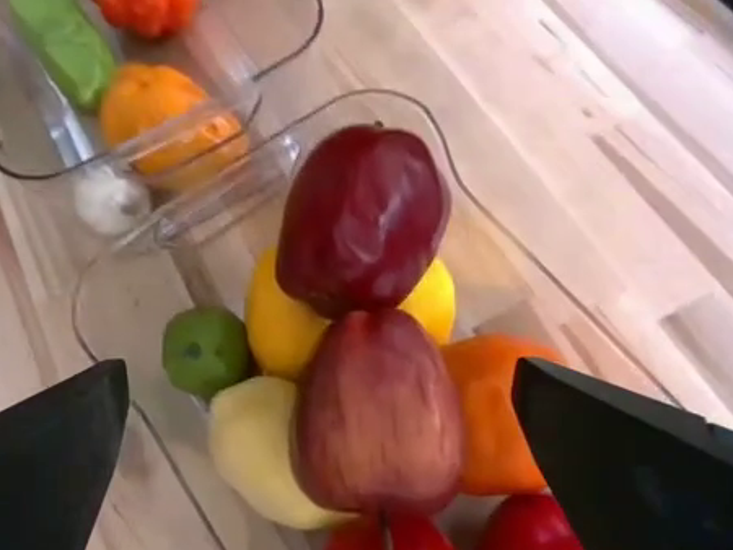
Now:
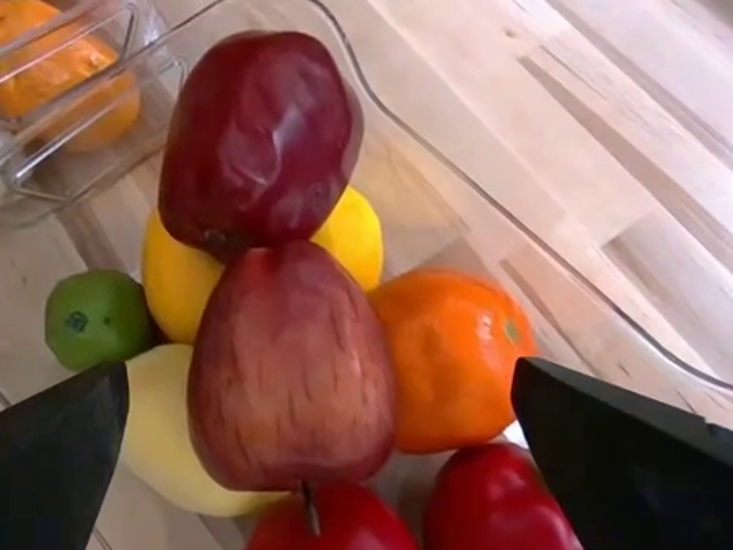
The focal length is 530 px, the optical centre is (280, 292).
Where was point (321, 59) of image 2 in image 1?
[422, 155]
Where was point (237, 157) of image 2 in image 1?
[348, 237]
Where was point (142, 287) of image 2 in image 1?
[244, 324]
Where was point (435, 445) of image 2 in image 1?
[491, 489]
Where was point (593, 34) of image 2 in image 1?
[667, 119]
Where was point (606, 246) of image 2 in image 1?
[663, 321]
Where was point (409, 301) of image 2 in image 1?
[479, 363]
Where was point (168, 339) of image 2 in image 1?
[266, 372]
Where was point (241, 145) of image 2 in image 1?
[353, 228]
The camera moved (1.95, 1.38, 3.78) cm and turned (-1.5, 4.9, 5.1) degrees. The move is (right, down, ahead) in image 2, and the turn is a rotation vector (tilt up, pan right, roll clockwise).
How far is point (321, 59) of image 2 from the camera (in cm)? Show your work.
Same point in image 1: (422, 155)
Lens distortion: small
Corrected for the turn = (422, 155) rotated by (1.5, -4.9, -5.1) degrees = (362, 133)
Parallax in y = 133 - 59 = 74 px
Pixels from centre = 133 - 292 = -159 px
Depth = (focal length · move down - pixels from centre · move ahead) / parallax = (530 · 1.38 - (-159) · 3.78) / 74 = (731.4 - (-601.02)) / 74 = 1332.42 / 74 = 18.0 cm
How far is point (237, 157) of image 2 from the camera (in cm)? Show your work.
Same point in image 1: (348, 237)
Lens distortion: small
Corrected for the turn = (348, 237) rotated by (1.5, -4.9, -5.1) degrees = (297, 220)
Parallax in y = 220 - 157 = 63 px
Pixels from centre = 220 - 292 = -72 px
Depth = (focal length · move down - pixels from centre · move ahead) / parallax = (530 · 1.38 - (-72) · 3.78) / 63 = (731.4 - (-272.16)) / 63 = 1003.56 / 63 = 15.9 cm
